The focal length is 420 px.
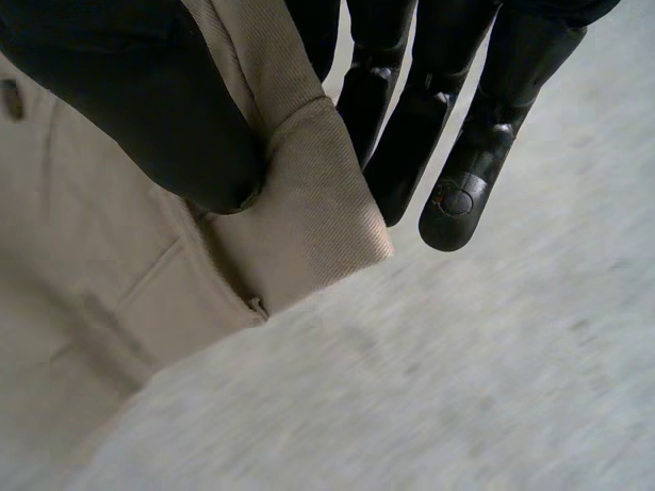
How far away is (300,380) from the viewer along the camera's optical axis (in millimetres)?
493

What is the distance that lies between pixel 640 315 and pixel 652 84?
45.5 centimetres

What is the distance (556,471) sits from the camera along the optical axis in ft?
1.747

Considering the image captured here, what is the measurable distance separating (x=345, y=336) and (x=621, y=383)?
0.402 metres

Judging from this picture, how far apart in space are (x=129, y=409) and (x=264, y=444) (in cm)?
15.1

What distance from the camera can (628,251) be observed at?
2.164 ft

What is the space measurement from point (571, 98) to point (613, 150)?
114 millimetres

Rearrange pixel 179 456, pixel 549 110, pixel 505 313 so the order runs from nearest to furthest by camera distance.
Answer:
pixel 179 456, pixel 505 313, pixel 549 110

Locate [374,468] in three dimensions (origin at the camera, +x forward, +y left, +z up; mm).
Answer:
(484, -54, -256)

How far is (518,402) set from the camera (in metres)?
0.547

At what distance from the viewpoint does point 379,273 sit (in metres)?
0.555

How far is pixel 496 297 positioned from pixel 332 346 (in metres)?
0.243

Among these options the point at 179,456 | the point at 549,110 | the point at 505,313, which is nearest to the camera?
the point at 179,456

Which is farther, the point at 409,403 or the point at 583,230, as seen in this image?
the point at 583,230

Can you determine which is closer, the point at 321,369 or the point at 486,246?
the point at 321,369

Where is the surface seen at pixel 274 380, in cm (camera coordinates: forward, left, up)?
(48.6, 6.2, -15.7)

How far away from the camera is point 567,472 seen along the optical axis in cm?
53.5

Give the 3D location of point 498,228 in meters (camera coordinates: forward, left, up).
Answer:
(0.616, -0.250, 0.025)

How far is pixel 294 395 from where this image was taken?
487mm

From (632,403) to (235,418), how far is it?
1.757 ft

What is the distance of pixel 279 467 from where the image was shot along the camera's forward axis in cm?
46.3

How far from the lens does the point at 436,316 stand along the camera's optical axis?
1.819 feet
